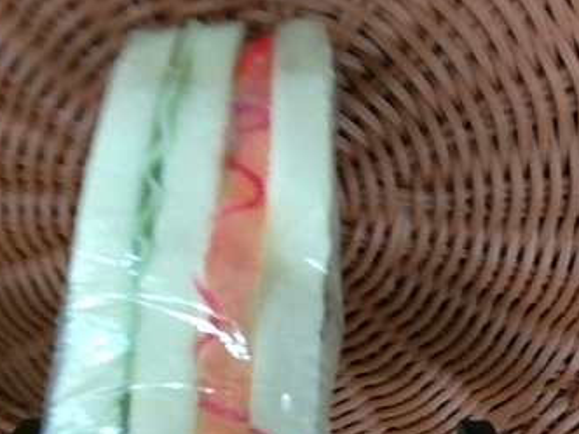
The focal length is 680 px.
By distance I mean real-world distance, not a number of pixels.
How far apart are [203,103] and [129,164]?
1.9cm

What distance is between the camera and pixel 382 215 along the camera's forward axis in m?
0.180

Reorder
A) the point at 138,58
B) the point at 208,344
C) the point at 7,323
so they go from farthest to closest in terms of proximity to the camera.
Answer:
1. the point at 7,323
2. the point at 138,58
3. the point at 208,344

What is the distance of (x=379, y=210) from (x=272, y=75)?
0.057 m

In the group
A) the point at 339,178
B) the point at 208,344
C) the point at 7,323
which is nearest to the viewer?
the point at 208,344

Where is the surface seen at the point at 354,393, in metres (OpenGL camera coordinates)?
(0.020, -0.054, -0.207)

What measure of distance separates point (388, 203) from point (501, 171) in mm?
30

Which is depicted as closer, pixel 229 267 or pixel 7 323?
pixel 229 267

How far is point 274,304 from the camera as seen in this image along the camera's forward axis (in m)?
0.123

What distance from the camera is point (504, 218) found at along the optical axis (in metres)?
0.179

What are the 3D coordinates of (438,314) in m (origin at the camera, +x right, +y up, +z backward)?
(0.043, -0.028, -0.193)

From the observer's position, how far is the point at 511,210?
176mm

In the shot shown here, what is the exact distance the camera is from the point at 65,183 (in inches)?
7.34

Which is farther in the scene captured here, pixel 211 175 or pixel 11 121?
pixel 11 121

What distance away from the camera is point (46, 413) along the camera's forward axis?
0.406 ft

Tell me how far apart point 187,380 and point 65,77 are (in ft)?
0.302

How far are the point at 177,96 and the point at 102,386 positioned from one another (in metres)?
0.057

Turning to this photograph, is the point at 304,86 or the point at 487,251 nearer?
the point at 304,86

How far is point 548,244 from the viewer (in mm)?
178

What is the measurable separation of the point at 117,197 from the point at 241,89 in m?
0.032

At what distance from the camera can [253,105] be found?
0.135 m

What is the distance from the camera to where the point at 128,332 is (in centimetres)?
12.3

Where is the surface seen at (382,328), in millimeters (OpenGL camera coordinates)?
(27, -32, -196)
